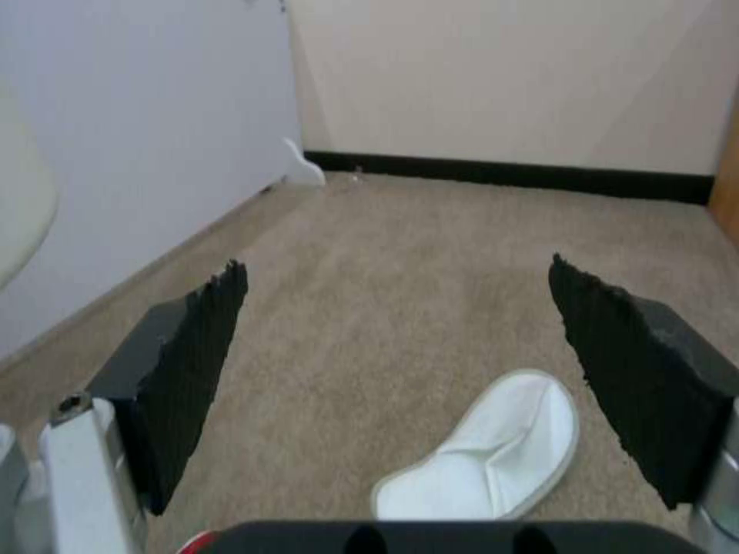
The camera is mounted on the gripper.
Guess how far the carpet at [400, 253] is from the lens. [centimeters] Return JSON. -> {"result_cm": 80.3}
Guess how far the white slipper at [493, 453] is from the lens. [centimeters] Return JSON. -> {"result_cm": 39.4}
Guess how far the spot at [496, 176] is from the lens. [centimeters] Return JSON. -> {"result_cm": 104.5}
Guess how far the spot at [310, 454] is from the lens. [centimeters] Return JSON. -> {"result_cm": 44.9}
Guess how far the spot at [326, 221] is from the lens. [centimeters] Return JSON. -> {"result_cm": 95.4}
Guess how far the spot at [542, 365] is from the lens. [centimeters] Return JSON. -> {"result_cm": 52.8}
